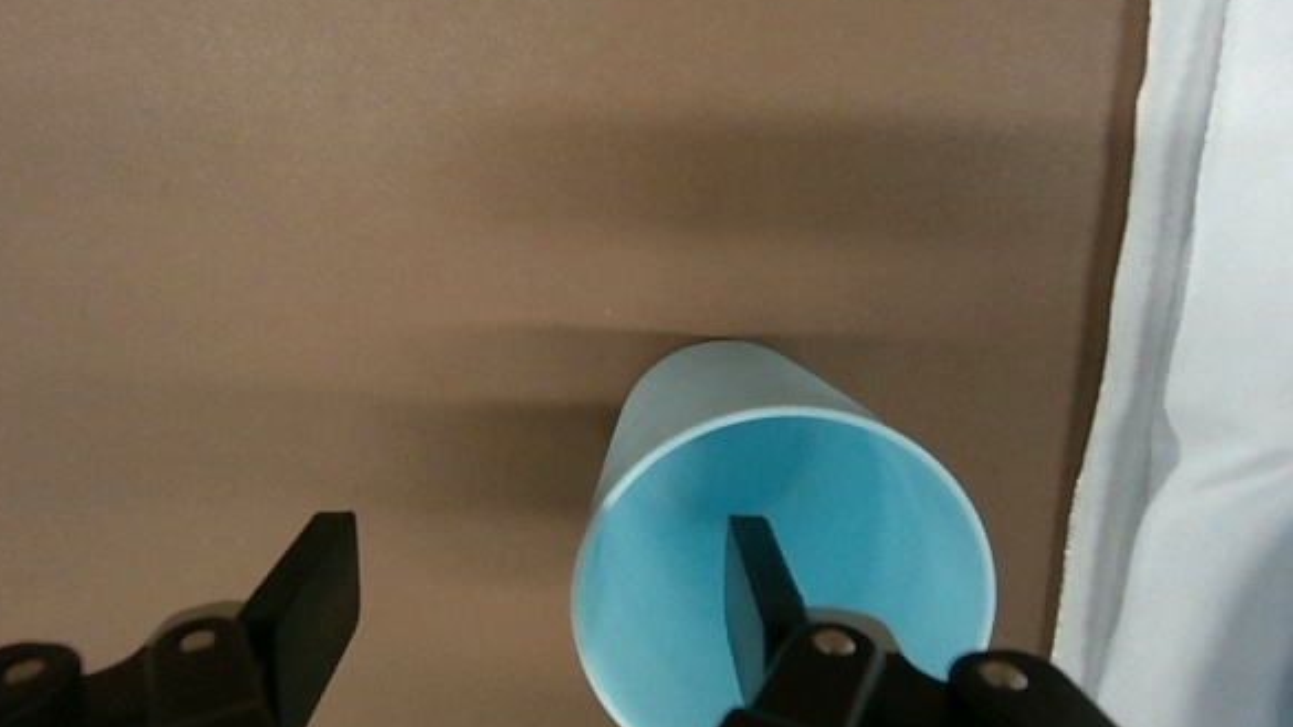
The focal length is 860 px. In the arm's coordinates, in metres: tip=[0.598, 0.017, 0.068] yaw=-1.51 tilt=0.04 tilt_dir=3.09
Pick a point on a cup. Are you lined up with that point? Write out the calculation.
Cup: pixel (882, 564)
Where the gripper would land: (556, 454)
Offset right in the image ~ 0.074 m
Offset up in the image ~ -0.008 m
Image right, in the arm's axes = (cos(yaw), sin(yaw)) = (cos(-1.51), sin(-1.51)) = (0.061, -0.998)
Image up, in the arm's axes = (-sin(yaw), cos(yaw)) = (0.998, 0.061)
Move = offset right * image right + offset up * image up = 0.074 * (0.061, -0.998) + (-0.008) * (0.998, 0.061) = (-0.003, -0.074) m
Goal = tip + move = (0.598, 0.017) + (-0.003, -0.074) = (0.595, -0.057) m
Length of the move = sqrt((-0.003)**2 + (-0.074)**2) = 0.074 m
Lined up (within 0.02 m)? 0.074 >= 0.02, so no
